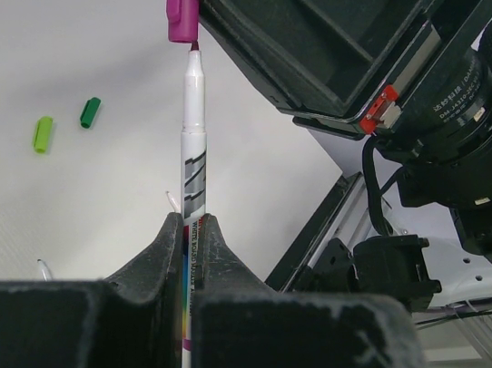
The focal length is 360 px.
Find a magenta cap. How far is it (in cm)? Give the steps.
Pixel: (182, 2)
Endpoints: (167, 2), (198, 2)
Apparent size = 198 − 167 = 31 px
Actual size ≈ 1.1 cm
Depth = focal length × actual size / apparent size = 360 × 1.1 / 31 = 12.8 cm
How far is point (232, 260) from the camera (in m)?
0.097
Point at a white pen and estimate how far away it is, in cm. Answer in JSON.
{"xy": [194, 139], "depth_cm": 13.1}
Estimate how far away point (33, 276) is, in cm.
30.7
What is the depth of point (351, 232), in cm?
57.6
